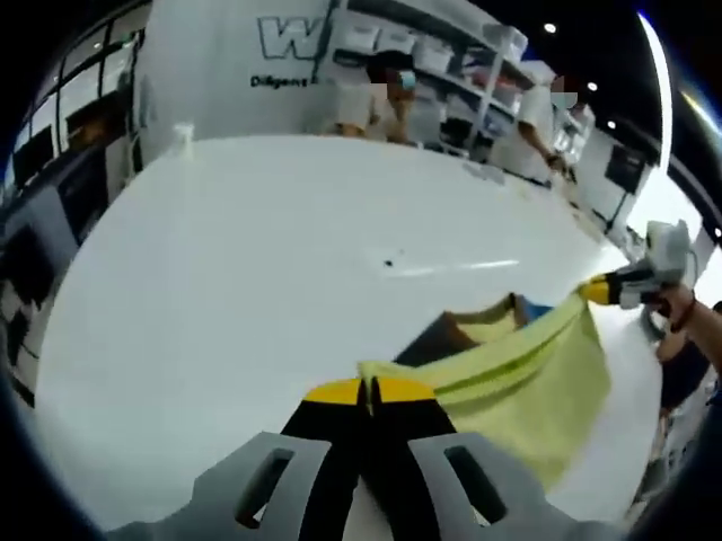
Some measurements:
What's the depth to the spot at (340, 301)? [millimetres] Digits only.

231

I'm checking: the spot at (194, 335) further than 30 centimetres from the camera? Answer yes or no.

no

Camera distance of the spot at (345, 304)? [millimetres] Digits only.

230

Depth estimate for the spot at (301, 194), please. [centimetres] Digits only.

36.7

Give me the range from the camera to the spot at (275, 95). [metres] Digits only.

1.632

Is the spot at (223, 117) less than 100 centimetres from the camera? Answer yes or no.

no

